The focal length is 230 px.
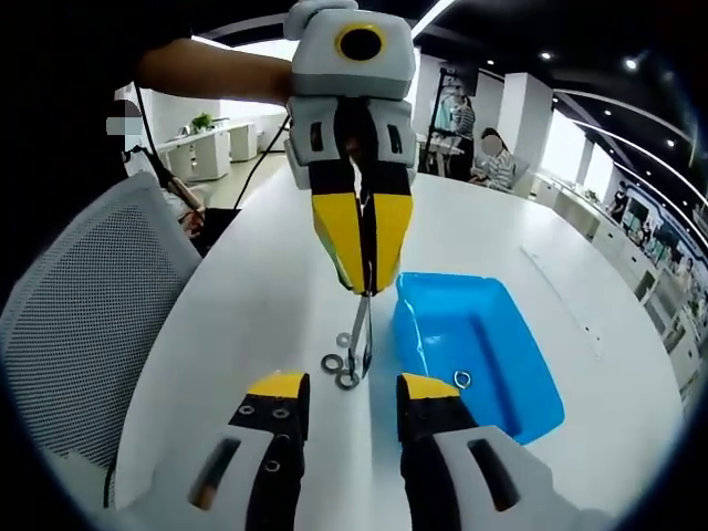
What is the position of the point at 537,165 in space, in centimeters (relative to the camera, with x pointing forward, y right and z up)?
(297.3, 330.4, 190.5)

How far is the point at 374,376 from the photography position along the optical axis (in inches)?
7.26

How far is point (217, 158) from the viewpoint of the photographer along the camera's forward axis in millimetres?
2575

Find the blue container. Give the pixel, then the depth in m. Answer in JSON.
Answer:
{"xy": [487, 321], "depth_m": 0.226}

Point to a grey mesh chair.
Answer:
(90,298)

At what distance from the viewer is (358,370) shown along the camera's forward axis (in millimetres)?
187

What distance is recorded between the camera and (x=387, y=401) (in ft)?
0.547

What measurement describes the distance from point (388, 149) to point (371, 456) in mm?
202

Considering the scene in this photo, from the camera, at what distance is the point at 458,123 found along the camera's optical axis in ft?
5.070

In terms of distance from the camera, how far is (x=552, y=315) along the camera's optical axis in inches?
10.10

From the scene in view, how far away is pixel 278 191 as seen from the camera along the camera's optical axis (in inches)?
19.26

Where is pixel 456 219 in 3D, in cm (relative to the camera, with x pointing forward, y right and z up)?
(46.8, 21.9, 11.0)

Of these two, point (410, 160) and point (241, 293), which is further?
point (241, 293)

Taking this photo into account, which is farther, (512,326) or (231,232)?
(231,232)

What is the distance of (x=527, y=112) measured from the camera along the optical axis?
2400 mm

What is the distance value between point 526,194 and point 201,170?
505.7 cm

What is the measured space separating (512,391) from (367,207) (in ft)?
0.680

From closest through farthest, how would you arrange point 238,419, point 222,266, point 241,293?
1. point 238,419
2. point 241,293
3. point 222,266

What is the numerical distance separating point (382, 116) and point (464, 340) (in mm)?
217
